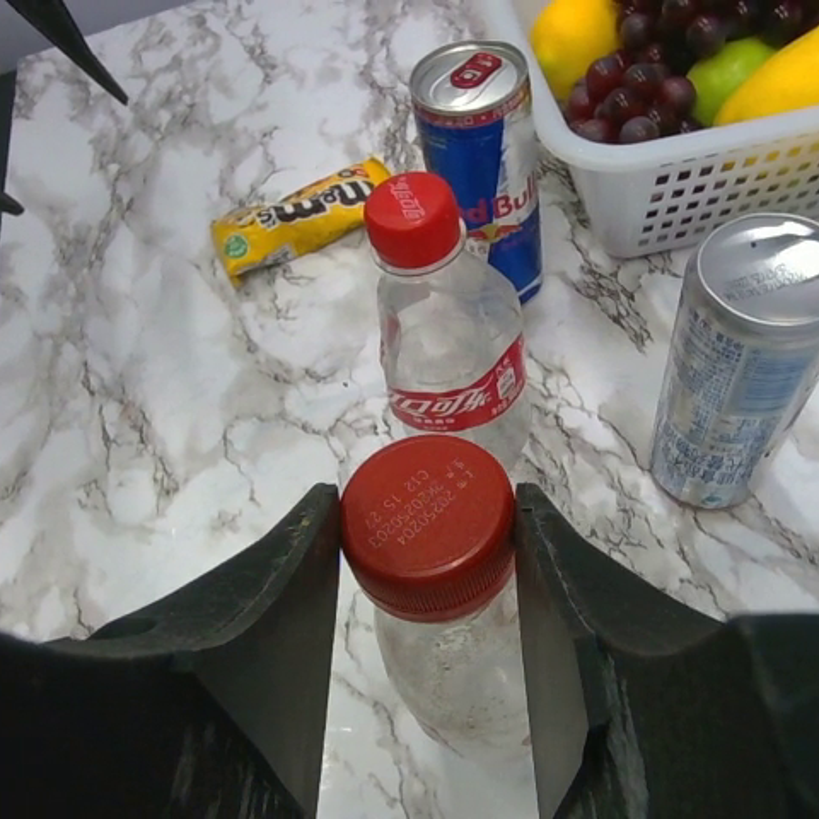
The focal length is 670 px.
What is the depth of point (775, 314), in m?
0.196
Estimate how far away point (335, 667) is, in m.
0.295
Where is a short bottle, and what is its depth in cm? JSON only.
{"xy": [449, 311], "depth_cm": 23.2}
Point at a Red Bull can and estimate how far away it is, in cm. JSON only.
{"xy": [470, 89], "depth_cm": 28.1}
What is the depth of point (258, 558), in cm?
10.1
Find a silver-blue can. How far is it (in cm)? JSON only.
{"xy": [772, 294], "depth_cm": 19.8}
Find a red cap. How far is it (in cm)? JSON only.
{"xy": [427, 507], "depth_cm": 14.0}
